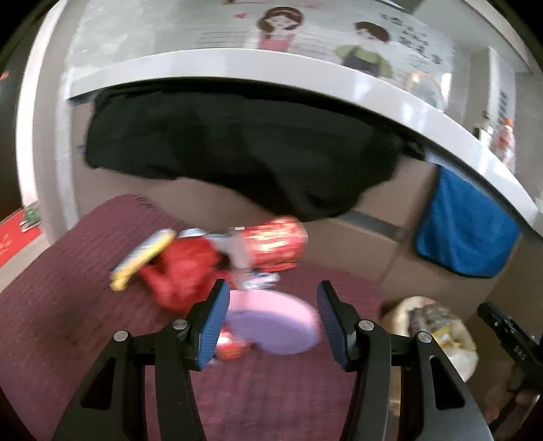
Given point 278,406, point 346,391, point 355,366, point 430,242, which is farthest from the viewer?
point 430,242

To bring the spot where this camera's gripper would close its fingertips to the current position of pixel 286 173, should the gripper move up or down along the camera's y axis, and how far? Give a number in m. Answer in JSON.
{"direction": "up", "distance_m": 0.109}

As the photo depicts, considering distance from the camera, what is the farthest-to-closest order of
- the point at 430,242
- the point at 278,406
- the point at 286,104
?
the point at 430,242, the point at 286,104, the point at 278,406

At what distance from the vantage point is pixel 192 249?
0.797 feet

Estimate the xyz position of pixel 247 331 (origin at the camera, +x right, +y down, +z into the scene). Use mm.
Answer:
(-24, 100, 186)

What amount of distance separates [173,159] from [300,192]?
0.236 m

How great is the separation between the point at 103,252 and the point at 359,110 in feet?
1.524

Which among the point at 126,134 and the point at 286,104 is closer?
the point at 286,104

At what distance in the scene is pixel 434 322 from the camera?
0.980 feet

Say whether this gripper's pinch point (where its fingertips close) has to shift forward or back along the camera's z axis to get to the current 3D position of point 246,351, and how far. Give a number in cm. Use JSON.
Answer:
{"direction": "forward", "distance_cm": 8.1}

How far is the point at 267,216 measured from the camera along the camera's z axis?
36.4 centimetres

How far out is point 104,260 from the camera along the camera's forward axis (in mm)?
255

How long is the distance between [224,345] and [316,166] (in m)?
0.245

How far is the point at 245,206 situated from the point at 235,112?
162 mm

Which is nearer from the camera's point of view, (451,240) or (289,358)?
(289,358)

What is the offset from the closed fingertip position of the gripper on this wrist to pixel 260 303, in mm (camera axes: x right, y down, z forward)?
(-11, 33, 51)

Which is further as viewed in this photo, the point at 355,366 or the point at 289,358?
the point at 289,358

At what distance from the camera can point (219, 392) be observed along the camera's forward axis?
0.160 m

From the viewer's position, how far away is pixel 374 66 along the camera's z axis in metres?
0.585

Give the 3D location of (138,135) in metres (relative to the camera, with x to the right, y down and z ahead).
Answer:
(-0.255, -0.179, 0.308)

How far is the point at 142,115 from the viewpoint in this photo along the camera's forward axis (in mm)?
292

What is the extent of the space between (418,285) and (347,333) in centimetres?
42.2

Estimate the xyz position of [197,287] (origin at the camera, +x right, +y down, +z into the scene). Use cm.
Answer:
(-8.5, 6.6, 22.1)

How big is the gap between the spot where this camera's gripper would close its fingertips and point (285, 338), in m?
0.101

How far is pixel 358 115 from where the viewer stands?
252 millimetres

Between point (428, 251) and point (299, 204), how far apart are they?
26.8 cm

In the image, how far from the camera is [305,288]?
0.328 meters
